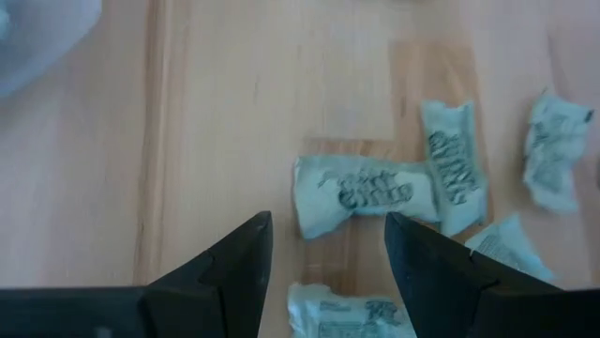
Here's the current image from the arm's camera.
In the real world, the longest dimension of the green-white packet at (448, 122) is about 5.4 cm.
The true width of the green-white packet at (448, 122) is 2.0 cm.
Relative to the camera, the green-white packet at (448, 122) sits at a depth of 12.9 cm.
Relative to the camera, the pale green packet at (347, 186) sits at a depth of 11.7 cm.
